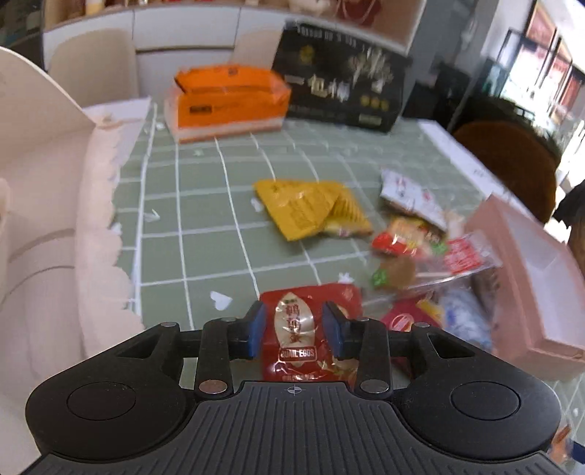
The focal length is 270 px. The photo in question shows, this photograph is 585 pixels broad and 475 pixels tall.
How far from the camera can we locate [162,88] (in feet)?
2.871

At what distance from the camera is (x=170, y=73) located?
0.842m

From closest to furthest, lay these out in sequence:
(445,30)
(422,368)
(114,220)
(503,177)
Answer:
1. (422,368)
2. (114,220)
3. (503,177)
4. (445,30)

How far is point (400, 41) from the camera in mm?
1027

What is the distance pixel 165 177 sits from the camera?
9.89 inches

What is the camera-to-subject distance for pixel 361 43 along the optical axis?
1.101 ft

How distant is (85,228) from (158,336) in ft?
0.577

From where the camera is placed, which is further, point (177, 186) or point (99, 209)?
point (177, 186)

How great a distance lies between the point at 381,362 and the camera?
0.071 m

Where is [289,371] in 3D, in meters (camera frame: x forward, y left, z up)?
(0.132, 0.002, -0.068)

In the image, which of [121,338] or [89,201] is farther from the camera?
[89,201]

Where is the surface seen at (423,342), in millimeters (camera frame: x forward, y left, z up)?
(79, -43, -34)

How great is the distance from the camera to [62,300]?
0.144 metres

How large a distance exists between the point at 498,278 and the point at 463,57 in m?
2.392

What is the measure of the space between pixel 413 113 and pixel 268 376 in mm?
2362

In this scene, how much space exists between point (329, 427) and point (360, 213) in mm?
213

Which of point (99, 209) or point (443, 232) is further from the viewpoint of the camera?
point (443, 232)

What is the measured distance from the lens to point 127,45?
641mm

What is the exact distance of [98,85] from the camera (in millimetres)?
653

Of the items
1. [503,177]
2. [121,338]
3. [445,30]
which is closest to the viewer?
[121,338]

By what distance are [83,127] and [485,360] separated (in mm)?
448

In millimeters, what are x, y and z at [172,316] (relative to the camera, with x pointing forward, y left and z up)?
(164, 80, -50)

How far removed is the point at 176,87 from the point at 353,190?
9.77 inches
